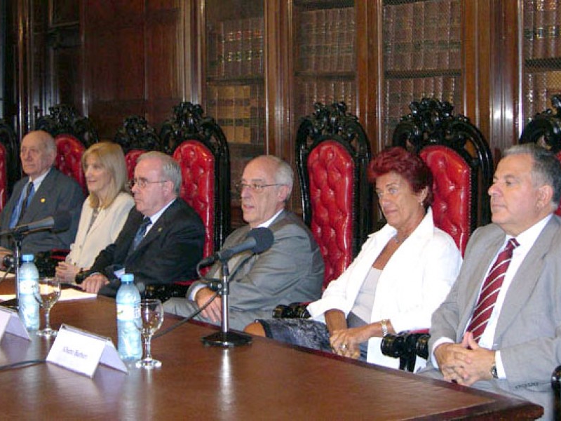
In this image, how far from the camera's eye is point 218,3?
5782 mm

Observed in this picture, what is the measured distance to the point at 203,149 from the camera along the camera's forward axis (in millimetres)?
4864

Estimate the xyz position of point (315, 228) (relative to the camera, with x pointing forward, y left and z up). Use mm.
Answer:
(4280, -162, -83)

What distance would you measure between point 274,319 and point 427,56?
67.4 inches

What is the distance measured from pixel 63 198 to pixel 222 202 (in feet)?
4.76

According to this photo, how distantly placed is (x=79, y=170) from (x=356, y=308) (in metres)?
2.90

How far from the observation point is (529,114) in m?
4.22

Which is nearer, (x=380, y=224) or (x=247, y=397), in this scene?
(x=247, y=397)

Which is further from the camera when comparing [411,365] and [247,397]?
[411,365]

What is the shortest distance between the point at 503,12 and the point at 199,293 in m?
1.90

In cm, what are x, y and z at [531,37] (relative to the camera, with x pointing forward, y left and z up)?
(416, -114, 78)

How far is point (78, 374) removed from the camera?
2314mm

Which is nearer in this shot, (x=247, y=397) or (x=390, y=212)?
(x=247, y=397)

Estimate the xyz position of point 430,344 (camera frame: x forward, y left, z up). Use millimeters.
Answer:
(3051, -500, -444)

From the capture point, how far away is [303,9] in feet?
17.2

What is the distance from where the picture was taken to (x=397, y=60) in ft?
15.6

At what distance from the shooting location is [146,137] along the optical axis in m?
5.40

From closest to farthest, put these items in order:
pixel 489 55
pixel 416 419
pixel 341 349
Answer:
1. pixel 416 419
2. pixel 341 349
3. pixel 489 55

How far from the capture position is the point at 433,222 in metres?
3.55

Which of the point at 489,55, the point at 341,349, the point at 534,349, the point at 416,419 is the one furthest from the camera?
the point at 489,55

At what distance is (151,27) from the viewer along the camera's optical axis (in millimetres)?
6287

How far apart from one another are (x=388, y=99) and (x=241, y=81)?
1.17 metres

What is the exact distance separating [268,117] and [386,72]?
895 mm
